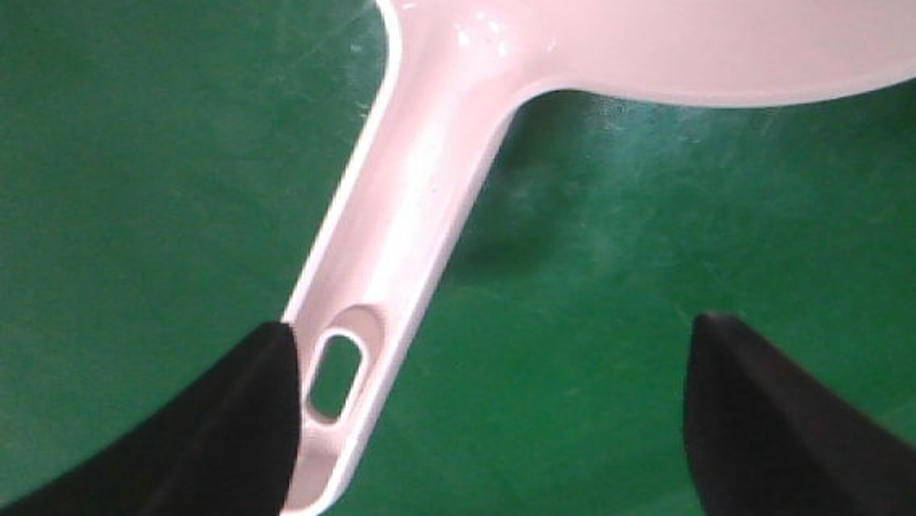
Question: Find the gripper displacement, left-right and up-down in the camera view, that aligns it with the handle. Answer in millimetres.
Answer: left: 4, up: 33

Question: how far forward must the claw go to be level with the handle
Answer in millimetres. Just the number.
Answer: 61

